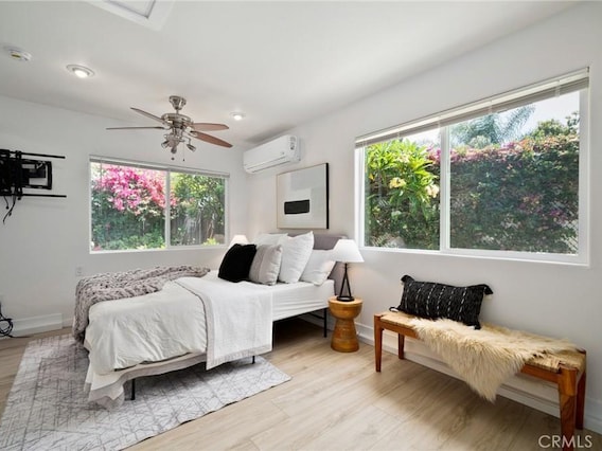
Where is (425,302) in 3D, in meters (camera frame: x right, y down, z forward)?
(0.98, 0.60, 2.23)

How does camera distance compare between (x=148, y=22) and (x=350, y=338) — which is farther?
(x=350, y=338)

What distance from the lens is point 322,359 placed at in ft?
8.44

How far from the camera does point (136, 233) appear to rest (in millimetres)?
3978

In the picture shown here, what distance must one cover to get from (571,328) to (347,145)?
2440mm

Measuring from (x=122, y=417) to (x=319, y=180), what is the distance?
277 cm

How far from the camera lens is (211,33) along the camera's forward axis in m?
2.05

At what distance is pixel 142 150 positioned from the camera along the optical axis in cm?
395

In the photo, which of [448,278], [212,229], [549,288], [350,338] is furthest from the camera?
[212,229]

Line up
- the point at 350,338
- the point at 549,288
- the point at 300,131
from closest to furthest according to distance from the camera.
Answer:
1. the point at 549,288
2. the point at 350,338
3. the point at 300,131

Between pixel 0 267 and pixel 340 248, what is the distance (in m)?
3.53

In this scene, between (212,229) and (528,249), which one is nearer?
(528,249)

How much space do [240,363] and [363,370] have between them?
103 centimetres

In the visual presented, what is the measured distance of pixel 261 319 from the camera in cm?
247

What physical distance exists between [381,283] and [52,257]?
3634 millimetres

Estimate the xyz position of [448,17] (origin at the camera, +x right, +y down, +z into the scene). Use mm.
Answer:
(957, -1343, 1834)

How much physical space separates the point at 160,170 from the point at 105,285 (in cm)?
209

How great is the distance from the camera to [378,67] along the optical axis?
7.97 ft

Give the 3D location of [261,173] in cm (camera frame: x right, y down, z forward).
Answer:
(-62, -83, 464)

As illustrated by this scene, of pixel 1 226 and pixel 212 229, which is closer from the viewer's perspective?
pixel 1 226

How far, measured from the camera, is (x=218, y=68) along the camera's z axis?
249 cm

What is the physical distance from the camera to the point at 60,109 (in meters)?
3.44

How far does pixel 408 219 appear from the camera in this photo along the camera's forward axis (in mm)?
2737
